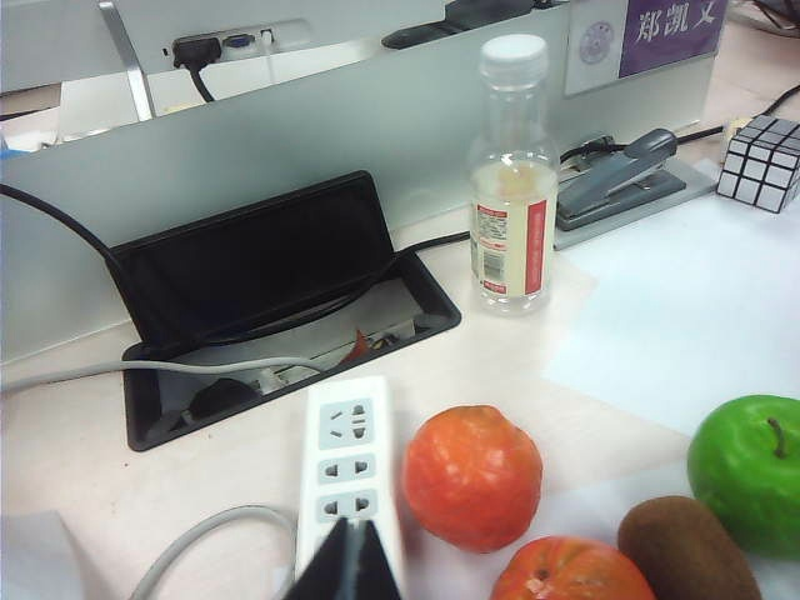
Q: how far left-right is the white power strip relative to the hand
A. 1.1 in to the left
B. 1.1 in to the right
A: A.
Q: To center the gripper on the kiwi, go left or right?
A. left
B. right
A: B.
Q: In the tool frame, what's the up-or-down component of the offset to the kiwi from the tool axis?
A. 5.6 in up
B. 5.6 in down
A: B.
